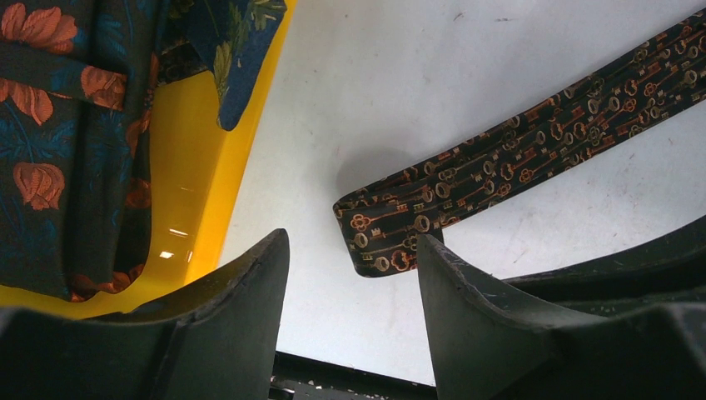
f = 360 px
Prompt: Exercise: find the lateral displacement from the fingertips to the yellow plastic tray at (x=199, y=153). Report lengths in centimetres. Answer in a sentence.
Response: For the fingers to line up with the yellow plastic tray at (x=199, y=153), the hand should shift 8.8 centimetres left.

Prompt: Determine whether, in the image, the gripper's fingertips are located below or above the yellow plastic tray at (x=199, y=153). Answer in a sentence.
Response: In the image, the gripper's fingertips are below the yellow plastic tray at (x=199, y=153).

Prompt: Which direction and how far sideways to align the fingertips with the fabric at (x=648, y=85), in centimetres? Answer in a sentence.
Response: The lateral offset of the fabric at (x=648, y=85) from the gripper fingertips is 21.6 centimetres right.

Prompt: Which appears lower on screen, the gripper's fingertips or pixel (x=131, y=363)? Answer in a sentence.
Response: In the frame, pixel (x=131, y=363) appears lower than the gripper's fingertips.

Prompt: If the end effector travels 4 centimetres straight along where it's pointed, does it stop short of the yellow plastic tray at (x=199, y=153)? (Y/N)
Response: Y

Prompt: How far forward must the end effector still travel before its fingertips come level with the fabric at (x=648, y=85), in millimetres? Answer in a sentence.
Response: To be level with the fabric at (x=648, y=85), the gripper must still advance 146 millimetres.

